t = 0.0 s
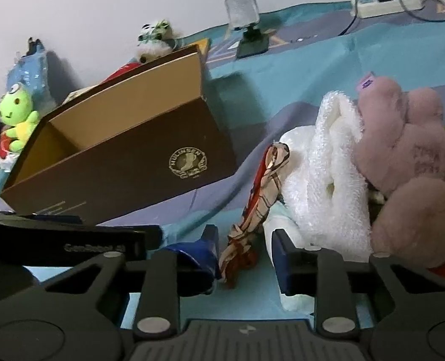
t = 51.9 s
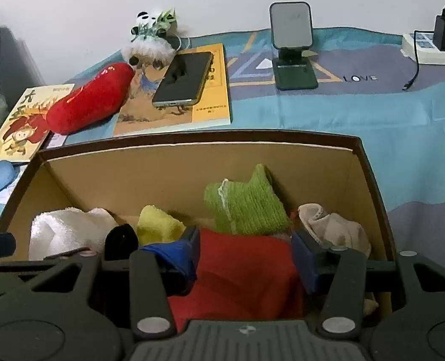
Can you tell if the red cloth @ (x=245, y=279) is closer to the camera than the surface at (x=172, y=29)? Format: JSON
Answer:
{"result": true}
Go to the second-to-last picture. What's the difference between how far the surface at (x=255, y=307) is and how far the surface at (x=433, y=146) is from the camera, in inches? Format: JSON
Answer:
{"result_in": 2.0}
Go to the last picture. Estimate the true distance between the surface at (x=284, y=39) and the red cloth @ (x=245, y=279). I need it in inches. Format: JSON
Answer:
{"result_in": 16.1}
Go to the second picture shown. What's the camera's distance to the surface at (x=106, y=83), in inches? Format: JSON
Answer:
{"result_in": 19.0}
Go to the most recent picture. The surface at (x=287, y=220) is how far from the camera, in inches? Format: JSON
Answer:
{"result_in": 10.0}
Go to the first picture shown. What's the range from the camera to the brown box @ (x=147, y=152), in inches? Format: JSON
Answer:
{"result_in": 13.2}
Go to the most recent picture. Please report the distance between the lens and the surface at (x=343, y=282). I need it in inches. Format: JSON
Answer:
{"result_in": 2.9}
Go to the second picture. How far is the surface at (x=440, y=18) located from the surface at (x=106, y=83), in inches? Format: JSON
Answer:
{"result_in": 24.2}
